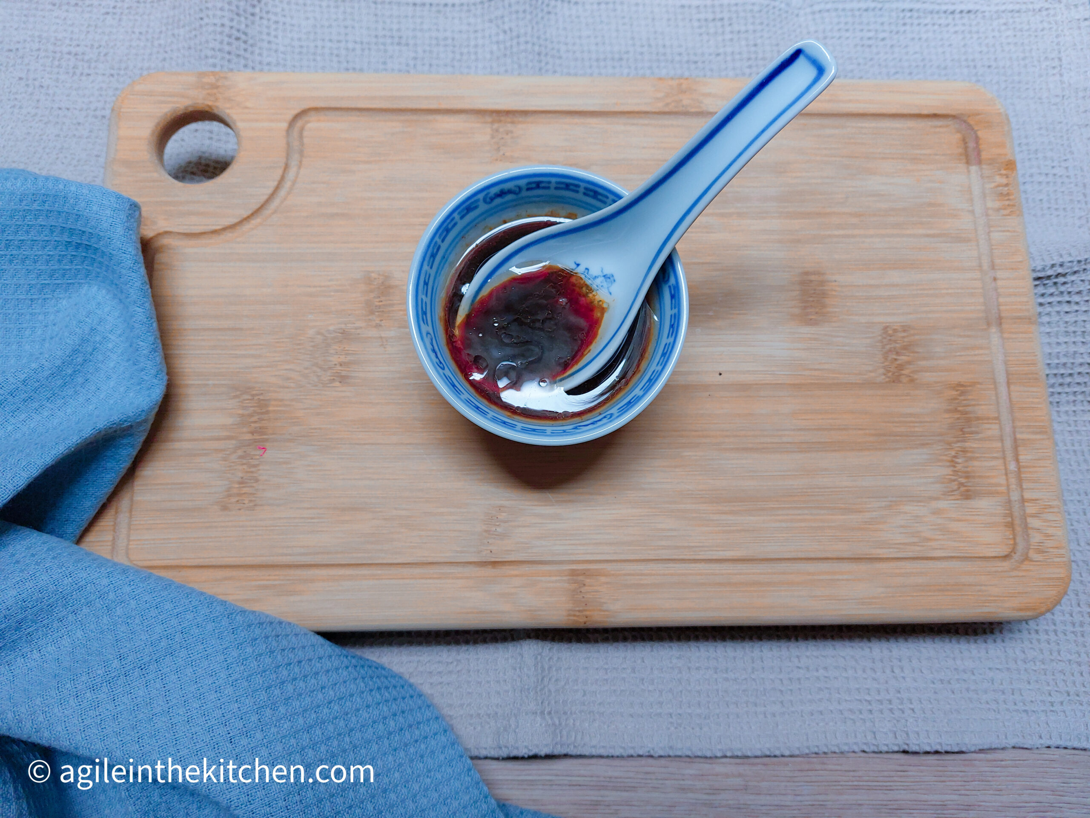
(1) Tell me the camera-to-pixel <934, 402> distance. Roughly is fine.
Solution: 315 mm
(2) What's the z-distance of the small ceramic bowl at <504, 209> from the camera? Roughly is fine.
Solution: 298 mm
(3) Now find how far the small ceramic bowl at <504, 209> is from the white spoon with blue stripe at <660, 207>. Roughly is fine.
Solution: 48 mm
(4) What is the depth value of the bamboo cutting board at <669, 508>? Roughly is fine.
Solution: 305 mm
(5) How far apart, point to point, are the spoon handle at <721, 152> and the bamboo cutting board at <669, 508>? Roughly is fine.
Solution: 110 mm
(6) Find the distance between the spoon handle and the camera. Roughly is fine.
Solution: 279 mm
